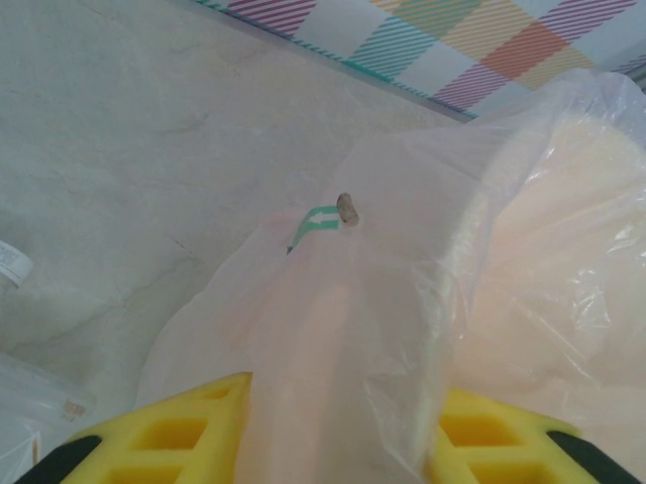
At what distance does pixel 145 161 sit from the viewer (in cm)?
34.6

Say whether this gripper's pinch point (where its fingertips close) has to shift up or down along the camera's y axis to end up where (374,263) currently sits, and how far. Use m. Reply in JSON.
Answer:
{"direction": "up", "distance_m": 0.031}

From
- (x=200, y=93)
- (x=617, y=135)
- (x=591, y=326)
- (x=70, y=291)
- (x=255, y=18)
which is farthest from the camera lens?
(x=255, y=18)

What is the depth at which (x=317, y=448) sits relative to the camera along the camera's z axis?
0.067m

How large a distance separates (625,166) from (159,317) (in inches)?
12.59

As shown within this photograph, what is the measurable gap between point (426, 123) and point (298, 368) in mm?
588

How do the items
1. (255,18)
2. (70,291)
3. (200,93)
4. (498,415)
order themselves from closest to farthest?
(498,415)
(70,291)
(200,93)
(255,18)

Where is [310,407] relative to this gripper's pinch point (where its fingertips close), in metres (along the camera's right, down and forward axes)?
(-0.002, -0.005, -0.022)

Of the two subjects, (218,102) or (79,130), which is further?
(218,102)

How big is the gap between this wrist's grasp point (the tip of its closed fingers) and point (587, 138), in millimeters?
163

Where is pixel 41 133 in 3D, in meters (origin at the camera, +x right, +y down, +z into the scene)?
(-0.215, -0.086, 0.306)

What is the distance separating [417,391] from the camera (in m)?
0.062

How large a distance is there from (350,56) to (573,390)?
474mm

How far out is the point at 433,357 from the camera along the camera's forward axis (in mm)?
66

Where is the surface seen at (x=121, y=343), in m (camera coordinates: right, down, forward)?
(-0.150, 0.077, 0.301)

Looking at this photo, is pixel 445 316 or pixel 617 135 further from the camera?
pixel 617 135

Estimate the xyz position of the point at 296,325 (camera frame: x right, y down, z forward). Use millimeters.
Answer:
(-4, 17, 82)

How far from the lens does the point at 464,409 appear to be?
71 mm

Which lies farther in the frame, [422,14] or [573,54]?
[573,54]

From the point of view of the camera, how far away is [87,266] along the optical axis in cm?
30.1

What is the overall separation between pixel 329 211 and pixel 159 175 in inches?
11.47

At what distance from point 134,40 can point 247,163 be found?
0.153 m

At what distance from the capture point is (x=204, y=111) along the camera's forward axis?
0.391 m

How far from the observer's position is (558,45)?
55.6 cm

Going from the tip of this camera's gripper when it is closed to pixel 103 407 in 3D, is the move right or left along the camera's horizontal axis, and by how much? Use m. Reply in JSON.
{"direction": "left", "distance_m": 0.156}

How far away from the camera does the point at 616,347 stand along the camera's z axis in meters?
0.228

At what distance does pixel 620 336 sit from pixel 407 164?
20.7 centimetres
